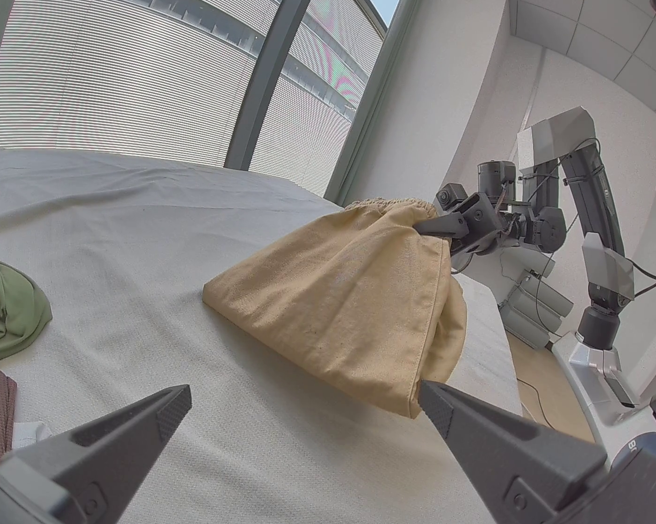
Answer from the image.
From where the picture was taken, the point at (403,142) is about 1.916 meters away.
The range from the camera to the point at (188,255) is 0.326 meters.
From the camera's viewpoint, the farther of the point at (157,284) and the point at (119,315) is the point at (157,284).
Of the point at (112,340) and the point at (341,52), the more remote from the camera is the point at (341,52).
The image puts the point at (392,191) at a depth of 2.044 meters.
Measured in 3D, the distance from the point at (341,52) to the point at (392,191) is 1.183 meters.
